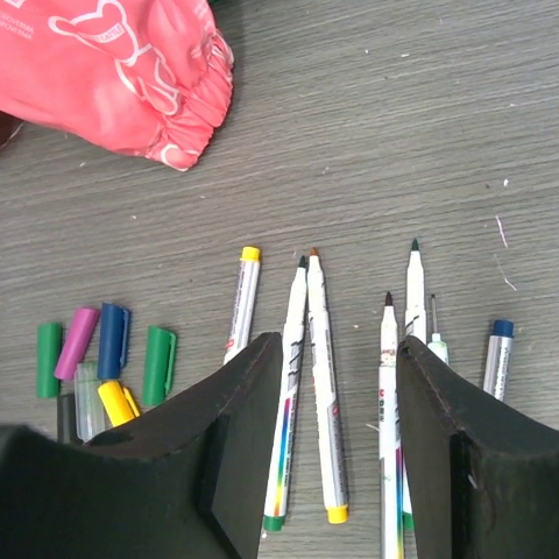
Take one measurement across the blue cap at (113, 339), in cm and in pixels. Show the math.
True span ≈ 4.0 cm
Edge pixels: (112, 379), (115, 306)
Span in the image = √((115 - 112)² + (379 - 306)²) = 73 px
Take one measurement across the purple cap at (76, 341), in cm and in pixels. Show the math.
True span ≈ 4.1 cm
Edge pixels: (63, 379), (89, 308)
Span in the image = √((89 - 63)² + (379 - 308)²) = 76 px
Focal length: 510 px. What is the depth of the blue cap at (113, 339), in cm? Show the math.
Distance = focal length · true span / span in the image = 510 · 4.0 / 73 = 27.9 cm
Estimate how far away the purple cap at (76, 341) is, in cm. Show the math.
Distance = focal length · true span / span in the image = 510 · 4.1 / 76 = 27.5 cm
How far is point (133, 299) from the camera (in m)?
0.28
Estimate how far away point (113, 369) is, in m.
0.27
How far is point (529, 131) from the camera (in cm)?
25.0
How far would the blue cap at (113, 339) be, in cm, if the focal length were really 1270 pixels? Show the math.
Distance = focal length · true span / span in the image = 1270 · 4.0 / 73 = 69.6 cm
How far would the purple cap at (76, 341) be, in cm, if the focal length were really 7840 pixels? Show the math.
Distance = focal length · true span / span in the image = 7840 · 4.1 / 76 = 422.9 cm
